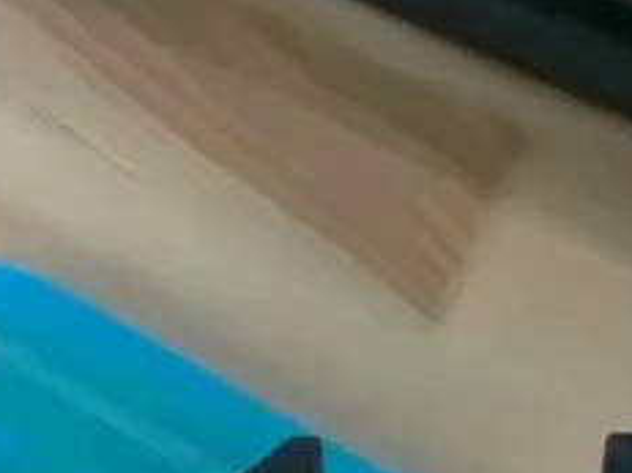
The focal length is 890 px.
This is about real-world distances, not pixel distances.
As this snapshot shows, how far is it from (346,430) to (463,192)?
51 millimetres

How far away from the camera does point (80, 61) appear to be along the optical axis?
193 mm

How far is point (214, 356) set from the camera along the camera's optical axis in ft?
0.588

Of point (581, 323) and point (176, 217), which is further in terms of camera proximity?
point (176, 217)

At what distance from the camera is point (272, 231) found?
178 millimetres

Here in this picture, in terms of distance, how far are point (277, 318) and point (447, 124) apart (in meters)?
0.049

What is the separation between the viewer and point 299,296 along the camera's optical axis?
175 mm

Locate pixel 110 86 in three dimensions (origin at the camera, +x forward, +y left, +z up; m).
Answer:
(0.191, 0.041, 0.030)

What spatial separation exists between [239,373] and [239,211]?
3.2 cm

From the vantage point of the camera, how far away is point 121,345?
0.177m

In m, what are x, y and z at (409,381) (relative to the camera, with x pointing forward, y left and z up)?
(0.167, -0.018, -0.028)

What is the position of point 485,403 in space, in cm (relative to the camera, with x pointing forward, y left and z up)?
(16.3, -3.2, -3.1)

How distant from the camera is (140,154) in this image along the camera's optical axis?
0.615ft

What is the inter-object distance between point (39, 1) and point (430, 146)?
0.089 metres

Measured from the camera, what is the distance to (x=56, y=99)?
194 millimetres

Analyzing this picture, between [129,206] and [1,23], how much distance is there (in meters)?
0.049

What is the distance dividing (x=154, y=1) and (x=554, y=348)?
0.105 m

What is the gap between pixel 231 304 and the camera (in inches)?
7.05

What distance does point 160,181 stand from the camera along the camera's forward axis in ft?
0.609
